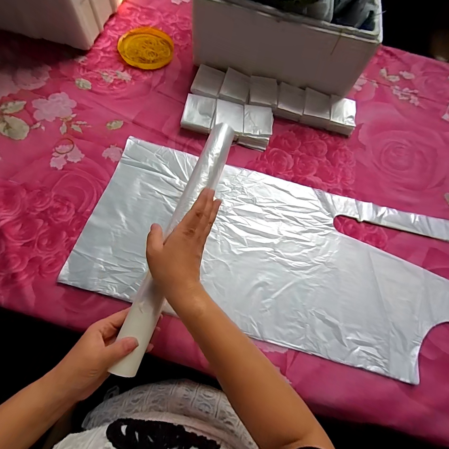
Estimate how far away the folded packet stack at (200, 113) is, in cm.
54.8
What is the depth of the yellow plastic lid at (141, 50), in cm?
61.8
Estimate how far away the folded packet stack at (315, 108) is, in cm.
59.0
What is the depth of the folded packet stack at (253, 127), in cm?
55.1
